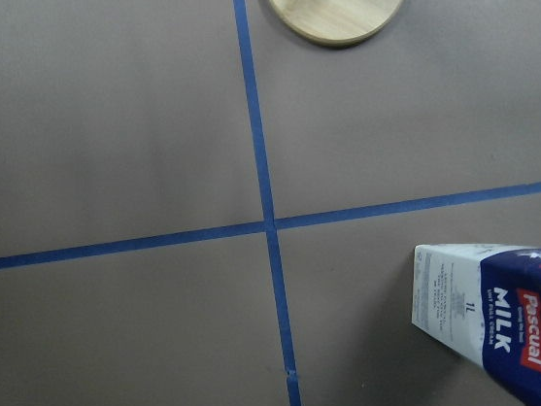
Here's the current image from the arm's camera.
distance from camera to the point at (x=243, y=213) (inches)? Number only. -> 14.6
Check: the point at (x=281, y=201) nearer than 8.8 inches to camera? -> no
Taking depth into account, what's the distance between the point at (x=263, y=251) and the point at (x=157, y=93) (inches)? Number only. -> 6.1
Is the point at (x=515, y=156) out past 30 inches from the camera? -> no
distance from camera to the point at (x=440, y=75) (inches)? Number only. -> 15.1
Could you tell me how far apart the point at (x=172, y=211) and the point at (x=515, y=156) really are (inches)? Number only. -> 11.5
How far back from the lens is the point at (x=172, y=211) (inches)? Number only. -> 14.5
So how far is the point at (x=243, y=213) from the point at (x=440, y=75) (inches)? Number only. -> 7.9
